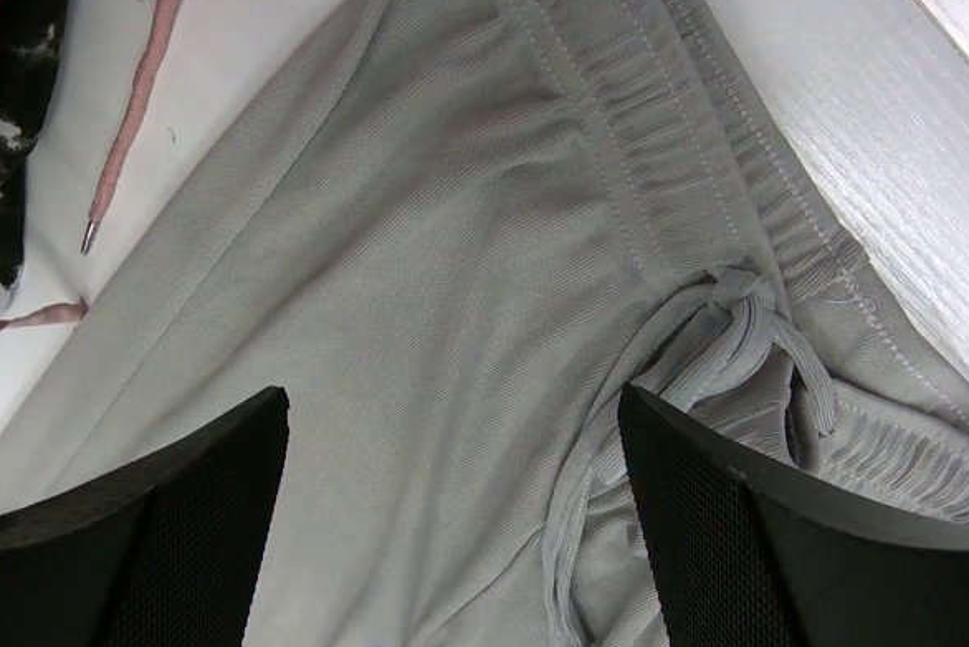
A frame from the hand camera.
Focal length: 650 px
Question: To get my fingers lined up with the knotted drawstring at column 723, row 325, which way and how far do I move sideways? Measure in centimetres.
Answer: 7.6cm to the right

Question: If you want to line up with the fabric at column 518, row 148, is it a left or a right move?
Answer: right

